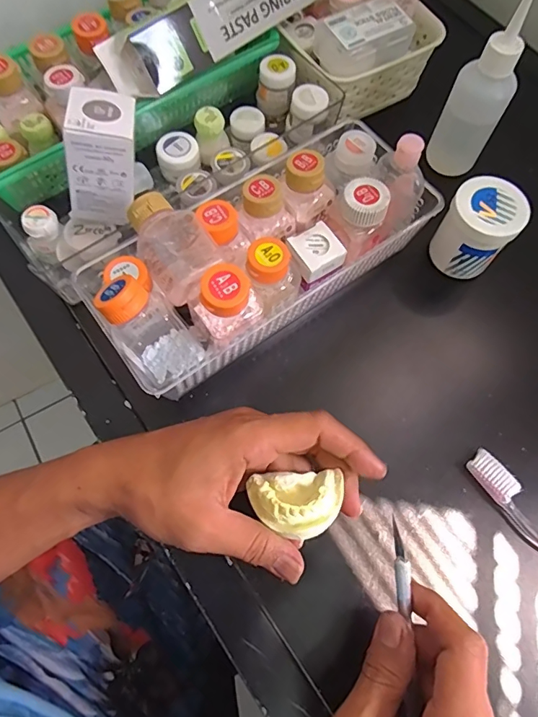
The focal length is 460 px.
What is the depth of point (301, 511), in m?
0.263
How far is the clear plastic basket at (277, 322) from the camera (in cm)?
33.9
